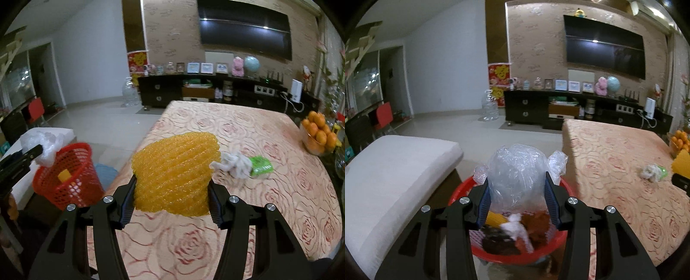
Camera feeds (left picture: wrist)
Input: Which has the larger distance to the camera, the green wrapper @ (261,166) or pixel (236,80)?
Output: pixel (236,80)
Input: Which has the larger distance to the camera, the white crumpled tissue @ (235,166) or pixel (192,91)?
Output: pixel (192,91)
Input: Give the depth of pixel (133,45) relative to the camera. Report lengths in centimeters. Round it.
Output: approx. 150 cm
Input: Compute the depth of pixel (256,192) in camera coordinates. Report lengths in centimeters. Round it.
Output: approx. 23 cm
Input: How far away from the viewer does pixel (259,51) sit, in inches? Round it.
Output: approx. 41 in
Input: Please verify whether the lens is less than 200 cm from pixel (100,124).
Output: yep
